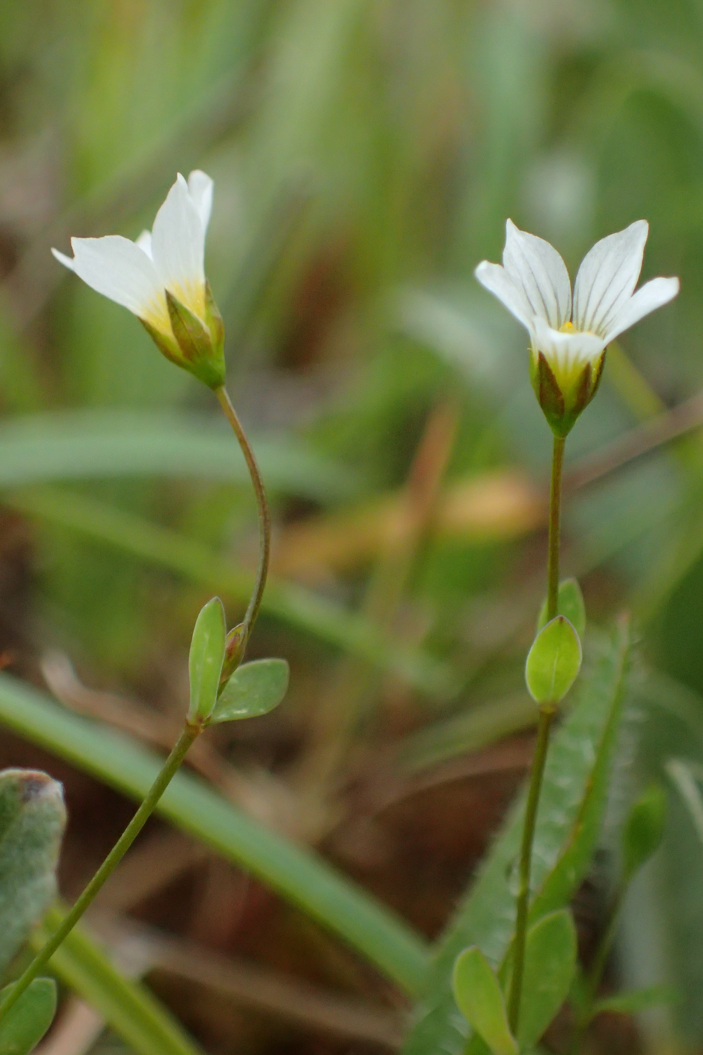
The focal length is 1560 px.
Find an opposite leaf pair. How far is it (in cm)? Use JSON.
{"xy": [217, 667], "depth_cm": 4.4}
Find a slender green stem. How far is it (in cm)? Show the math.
Location: (538, 757)
Edges: (512, 1031), (559, 436)
Apparent size = √((559 − 512)² + (1031 − 436)²) = 597 px
Physical size ≈ 1.8 cm
Distance = focal length × physical size / apparent size = 1560 × 1.8 / 597 = 4.7 cm
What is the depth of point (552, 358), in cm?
4.5
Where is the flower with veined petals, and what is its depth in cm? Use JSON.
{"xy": [163, 278], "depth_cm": 4.7}
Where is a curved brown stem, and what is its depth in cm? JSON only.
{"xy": [261, 514], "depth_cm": 4.5}
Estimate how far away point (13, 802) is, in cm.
4.7
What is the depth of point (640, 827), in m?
0.05
